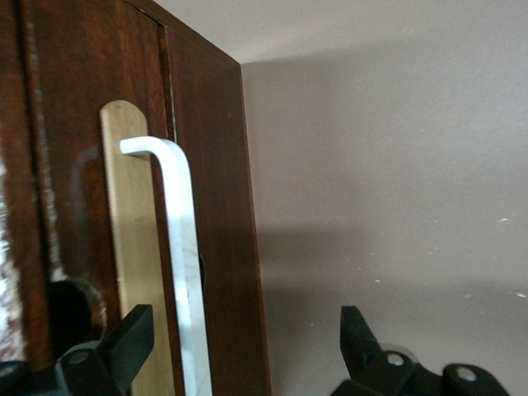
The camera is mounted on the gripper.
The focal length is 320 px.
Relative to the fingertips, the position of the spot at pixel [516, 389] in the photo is lower.
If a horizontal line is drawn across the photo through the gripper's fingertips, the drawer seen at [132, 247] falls above it.
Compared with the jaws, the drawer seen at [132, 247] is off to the left.
